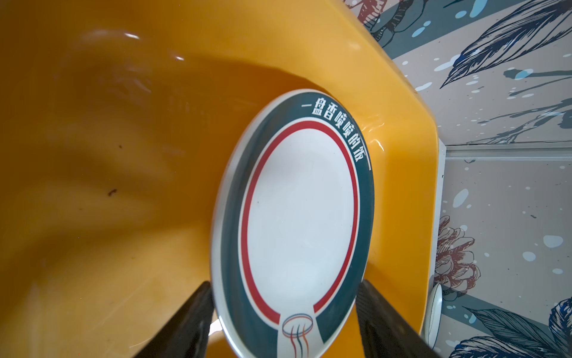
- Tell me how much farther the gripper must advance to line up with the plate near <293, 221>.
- 5.9 cm
